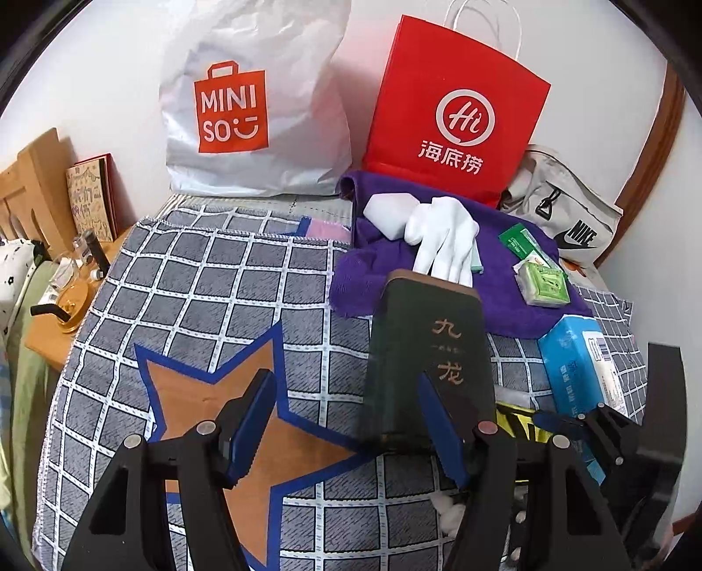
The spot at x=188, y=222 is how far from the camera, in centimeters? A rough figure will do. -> The spot at x=188, y=222 sits about 26 centimeters away.
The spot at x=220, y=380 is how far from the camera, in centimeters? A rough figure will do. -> The spot at x=220, y=380 sits about 18 centimeters away.
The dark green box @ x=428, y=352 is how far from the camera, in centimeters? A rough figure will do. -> The dark green box @ x=428, y=352 sits about 16 centimeters away.
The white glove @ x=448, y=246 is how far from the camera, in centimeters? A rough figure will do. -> The white glove @ x=448, y=246 sits about 25 centimeters away.
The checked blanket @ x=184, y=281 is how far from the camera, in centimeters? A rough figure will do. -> The checked blanket @ x=184, y=281 sits about 22 centimeters away.
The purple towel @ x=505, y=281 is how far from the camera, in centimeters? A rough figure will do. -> The purple towel @ x=505, y=281 sits about 31 centimeters away.
